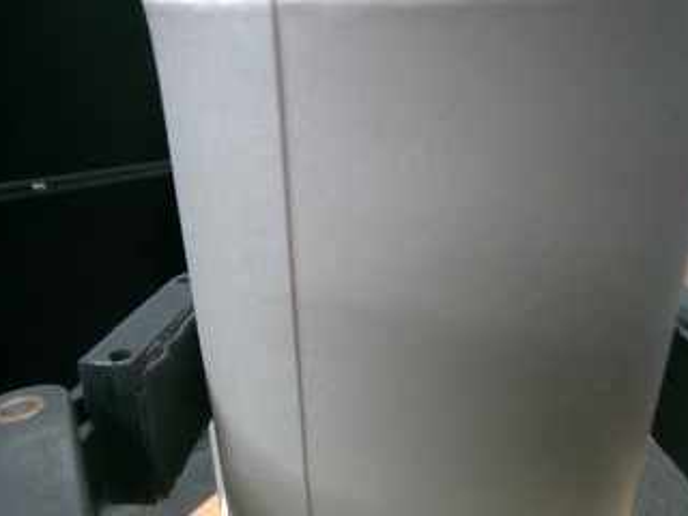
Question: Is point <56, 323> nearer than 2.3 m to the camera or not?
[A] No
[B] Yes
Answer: B

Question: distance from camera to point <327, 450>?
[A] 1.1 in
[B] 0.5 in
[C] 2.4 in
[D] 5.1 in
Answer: C

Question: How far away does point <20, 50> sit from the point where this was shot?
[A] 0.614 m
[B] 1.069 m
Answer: B

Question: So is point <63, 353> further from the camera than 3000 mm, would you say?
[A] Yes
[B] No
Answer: B

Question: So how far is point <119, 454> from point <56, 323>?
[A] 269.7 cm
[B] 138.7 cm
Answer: B

